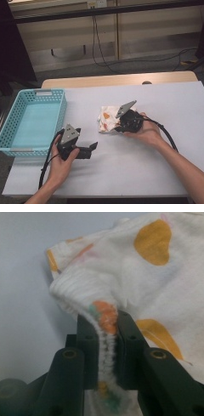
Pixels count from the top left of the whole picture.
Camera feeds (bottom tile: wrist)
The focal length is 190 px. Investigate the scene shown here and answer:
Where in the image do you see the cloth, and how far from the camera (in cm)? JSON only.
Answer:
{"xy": [178, 284], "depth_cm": 11.2}

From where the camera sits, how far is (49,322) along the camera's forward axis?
11.7 cm

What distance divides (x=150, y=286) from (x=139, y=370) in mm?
53

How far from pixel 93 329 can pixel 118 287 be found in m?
0.030

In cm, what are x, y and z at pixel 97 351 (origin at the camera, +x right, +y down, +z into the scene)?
(-0.2, 1.5, 7.5)

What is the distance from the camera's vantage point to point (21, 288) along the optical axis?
12.3 centimetres

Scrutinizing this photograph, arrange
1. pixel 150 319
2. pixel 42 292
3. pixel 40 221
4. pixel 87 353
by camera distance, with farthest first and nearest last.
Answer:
pixel 40 221, pixel 42 292, pixel 150 319, pixel 87 353

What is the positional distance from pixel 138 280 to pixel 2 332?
88 millimetres

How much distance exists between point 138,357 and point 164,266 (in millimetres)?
66

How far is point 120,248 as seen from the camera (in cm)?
10.6

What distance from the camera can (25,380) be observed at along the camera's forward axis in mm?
102

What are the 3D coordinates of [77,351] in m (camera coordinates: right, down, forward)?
(-0.009, 0.014, 0.068)

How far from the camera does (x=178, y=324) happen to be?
0.101m

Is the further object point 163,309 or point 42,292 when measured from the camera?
point 42,292

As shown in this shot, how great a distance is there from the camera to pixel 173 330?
10.0 cm

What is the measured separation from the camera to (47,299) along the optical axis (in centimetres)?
12.3

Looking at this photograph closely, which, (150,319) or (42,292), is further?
(42,292)

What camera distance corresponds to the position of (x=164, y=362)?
66 mm
